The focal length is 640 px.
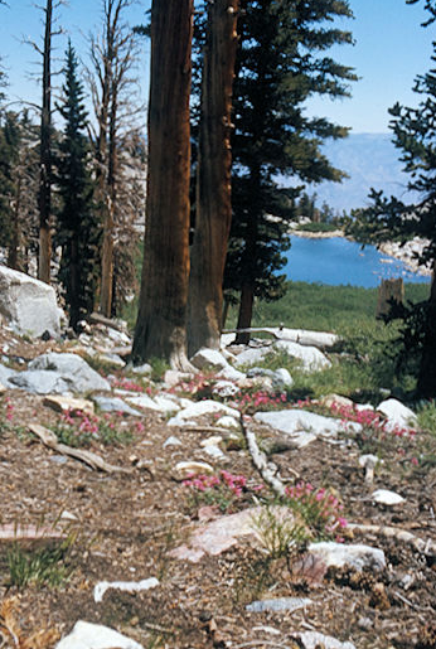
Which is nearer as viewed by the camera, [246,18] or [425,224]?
[425,224]

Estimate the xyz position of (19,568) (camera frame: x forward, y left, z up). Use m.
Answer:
(3.17, 0.97, -1.19)

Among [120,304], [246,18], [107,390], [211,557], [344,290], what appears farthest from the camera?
[344,290]

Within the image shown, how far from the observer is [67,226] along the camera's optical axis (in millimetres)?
28869

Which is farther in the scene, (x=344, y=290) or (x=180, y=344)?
(x=344, y=290)

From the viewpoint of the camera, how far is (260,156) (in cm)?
1446

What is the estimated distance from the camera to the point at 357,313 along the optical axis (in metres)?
27.2

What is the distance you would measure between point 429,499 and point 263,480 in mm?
1235

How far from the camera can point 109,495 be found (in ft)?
15.1

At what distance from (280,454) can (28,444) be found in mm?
2096

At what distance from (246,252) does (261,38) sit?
474 cm

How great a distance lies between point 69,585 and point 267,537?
1124mm

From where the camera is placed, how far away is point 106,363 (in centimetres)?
942

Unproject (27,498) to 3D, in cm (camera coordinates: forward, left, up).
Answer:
(425, 125, -114)

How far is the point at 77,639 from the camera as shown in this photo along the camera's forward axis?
107 inches

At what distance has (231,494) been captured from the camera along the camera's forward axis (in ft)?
15.4

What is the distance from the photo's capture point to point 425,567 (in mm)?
3604

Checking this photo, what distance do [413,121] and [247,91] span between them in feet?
21.9

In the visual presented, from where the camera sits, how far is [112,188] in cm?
2143

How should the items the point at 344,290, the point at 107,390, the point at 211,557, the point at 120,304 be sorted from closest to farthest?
the point at 211,557 < the point at 107,390 < the point at 120,304 < the point at 344,290

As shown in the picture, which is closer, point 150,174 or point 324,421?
point 324,421

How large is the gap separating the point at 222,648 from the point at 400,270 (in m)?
55.3

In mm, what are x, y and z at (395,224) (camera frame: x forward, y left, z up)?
(8965, -2516, 1415)
